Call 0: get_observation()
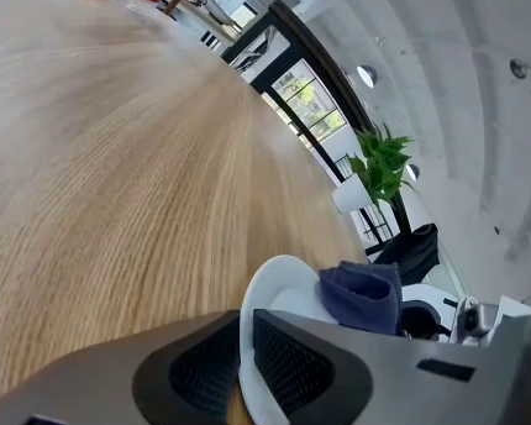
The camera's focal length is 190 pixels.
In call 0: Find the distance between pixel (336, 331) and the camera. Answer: About 7.0 cm.
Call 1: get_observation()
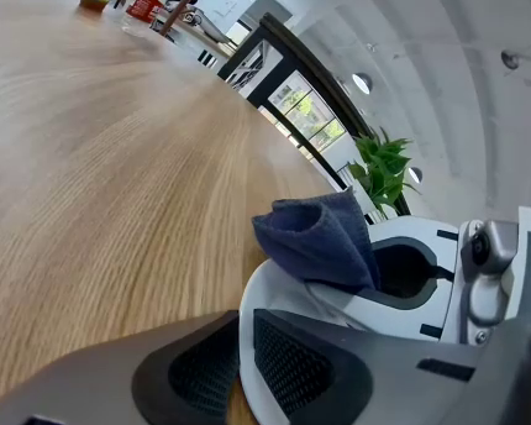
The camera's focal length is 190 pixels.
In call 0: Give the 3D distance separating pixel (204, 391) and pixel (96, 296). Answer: About 6.2 cm.
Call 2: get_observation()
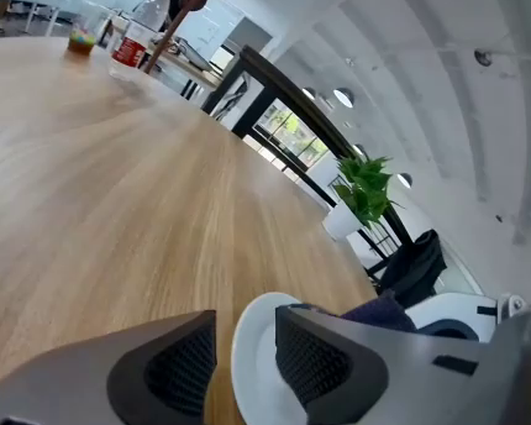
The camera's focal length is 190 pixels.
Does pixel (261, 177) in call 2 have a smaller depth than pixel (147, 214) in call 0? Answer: No.
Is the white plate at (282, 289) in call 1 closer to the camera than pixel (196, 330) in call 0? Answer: No.
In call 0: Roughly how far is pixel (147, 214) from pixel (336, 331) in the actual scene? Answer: About 11.1 cm.
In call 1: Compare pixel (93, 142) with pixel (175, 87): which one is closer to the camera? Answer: Pixel (93, 142).
